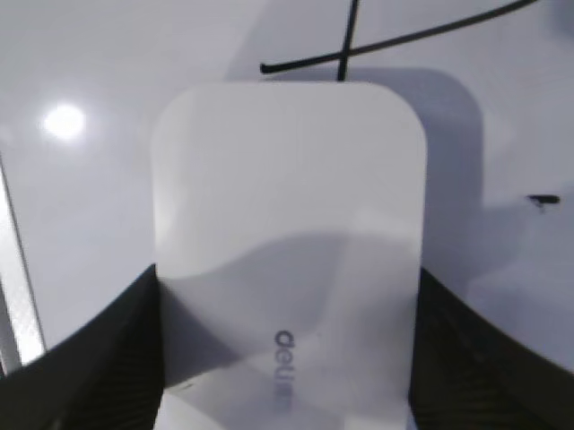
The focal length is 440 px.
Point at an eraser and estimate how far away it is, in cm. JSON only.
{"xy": [287, 241], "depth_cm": 10.1}
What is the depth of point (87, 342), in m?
0.08
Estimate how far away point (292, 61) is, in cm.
13.1
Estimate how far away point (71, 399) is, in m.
0.06
